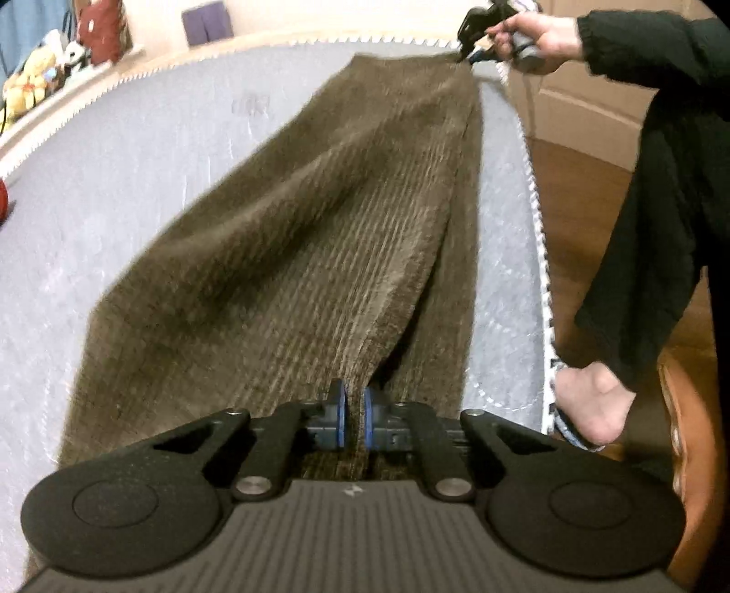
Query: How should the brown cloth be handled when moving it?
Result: Grip it firmly by the edge and lift it gently, so it doesn't slip or snag.
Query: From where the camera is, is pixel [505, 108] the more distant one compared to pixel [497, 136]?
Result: yes
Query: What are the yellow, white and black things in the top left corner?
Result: Stuffed toys
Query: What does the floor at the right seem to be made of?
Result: Wood
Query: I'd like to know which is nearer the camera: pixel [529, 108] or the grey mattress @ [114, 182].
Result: grey mattress @ [114, 182]
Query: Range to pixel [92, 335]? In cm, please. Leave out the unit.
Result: 14.8
